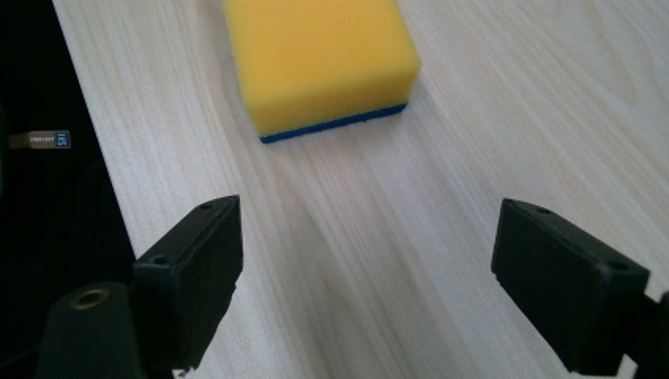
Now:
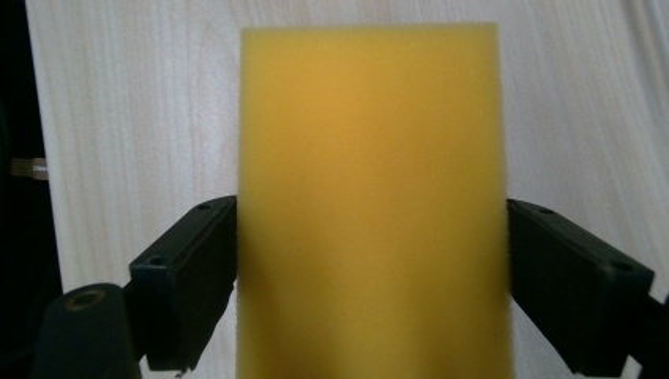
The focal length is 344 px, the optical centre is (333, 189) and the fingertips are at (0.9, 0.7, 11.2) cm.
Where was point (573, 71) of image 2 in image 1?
out of view
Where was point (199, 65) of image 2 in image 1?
out of view
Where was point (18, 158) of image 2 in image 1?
[15, 134]
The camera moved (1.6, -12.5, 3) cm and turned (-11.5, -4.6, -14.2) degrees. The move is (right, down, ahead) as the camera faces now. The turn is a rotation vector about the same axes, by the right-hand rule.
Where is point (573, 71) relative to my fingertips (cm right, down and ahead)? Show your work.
Match in image 1: out of view, so can't triangulate
Depth ≈ 12.1 cm
Right of the camera = (x - centre x) · depth / focal length = (573 - 333) · 12.1 / 344 = 8.4 cm
Down from the camera = (y - centre y) · depth / focal length = (71 - 189) · 12.1 / 344 = -4.2 cm
From the fingertips = (right, down, depth) - fingertips = (8.4, -4.2, 12.1) - (0.9, 0.7, 11.2) = (7.5, -4.9, 0.9) cm
Between the fingers? no
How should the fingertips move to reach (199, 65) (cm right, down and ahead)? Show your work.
Match in image 1: out of view, so can't triangulate
Depth ≈ 12.7 cm
Right of the camera = (x - centre x) · depth / focal length = (199 - 333) · 12.7 / 344 = -4.9 cm
Down from the camera = (y - centre y) · depth / focal length = (65 - 189) · 12.7 / 344 = -4.6 cm
From the fingertips = (right, down, depth) - fingertips = (-4.9, -4.6, 12.7) - (0.9, 0.7, 11.2) = (-5.8, -5.3, 1.5) cm
Between the fingers? no
